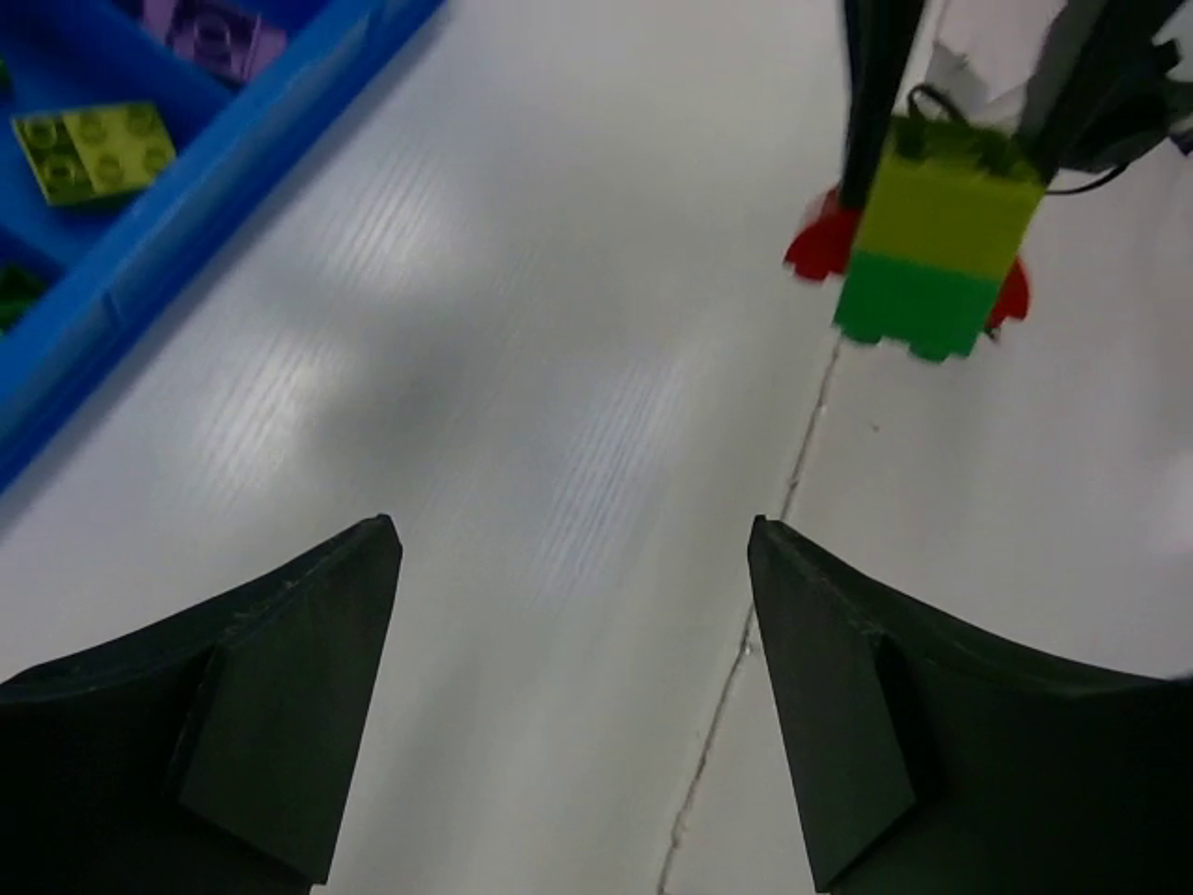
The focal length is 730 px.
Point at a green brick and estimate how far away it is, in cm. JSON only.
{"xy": [955, 194], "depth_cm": 15.0}
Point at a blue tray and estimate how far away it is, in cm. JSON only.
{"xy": [118, 265], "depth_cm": 21.7}
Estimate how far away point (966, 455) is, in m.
0.493
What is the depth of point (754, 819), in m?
0.376
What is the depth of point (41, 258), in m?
0.236
